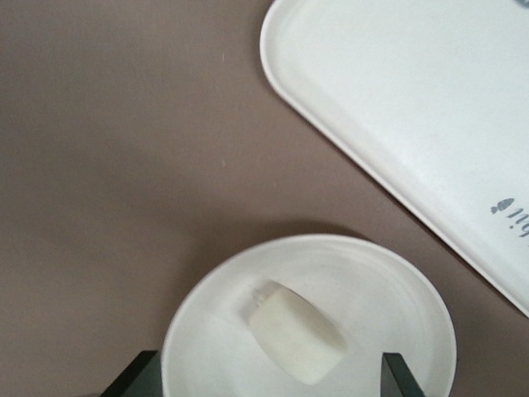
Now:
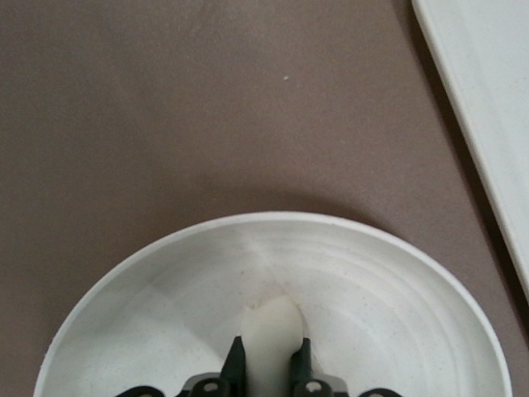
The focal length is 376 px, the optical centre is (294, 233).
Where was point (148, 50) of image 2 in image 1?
[139, 185]
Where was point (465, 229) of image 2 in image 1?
[374, 203]
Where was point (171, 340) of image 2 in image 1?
[226, 340]
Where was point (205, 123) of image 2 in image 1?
[189, 211]
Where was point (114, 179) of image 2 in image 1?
[153, 263]
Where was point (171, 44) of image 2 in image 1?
[150, 176]
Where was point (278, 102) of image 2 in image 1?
[225, 180]
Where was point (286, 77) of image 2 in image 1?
[223, 164]
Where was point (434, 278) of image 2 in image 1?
[361, 245]
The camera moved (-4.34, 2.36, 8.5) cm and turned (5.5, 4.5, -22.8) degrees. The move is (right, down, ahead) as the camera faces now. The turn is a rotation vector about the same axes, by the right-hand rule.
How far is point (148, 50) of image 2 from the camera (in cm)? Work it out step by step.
In image 1: (139, 185)
Lens distortion: small
With the camera's turn undone = (139, 185) rotated by (-5.5, -4.5, 22.8) degrees = (131, 156)
Disparity in y = 156 - 50 = 106 px
Pixels from centre = 156 - 233 = -77 px
Depth = (focal length * move down - pixels from centre * move ahead) / disparity = (376 * 2.36 - (-77) * 8.5) / 106 = (887.36 - (-654.5)) / 106 = 1541.86 / 106 = 14.5 cm
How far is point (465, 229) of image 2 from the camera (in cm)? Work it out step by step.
In image 1: (374, 203)
Lens distortion: small
With the camera's turn undone = (374, 203) rotated by (-5.5, -4.5, 22.8) degrees = (343, 266)
Disparity in x = 343 - 465 = -122 px
Pixels from centre = 343 - 294 = 49 px
Depth = (focal length * move right - pixels from centre * move ahead) / disparity = (376 * (-4.34) - 49 * 8.5) / (-122) = (-1631.84 - 416.5) / (-122) = -2048.34 / (-122) = 16.8 cm
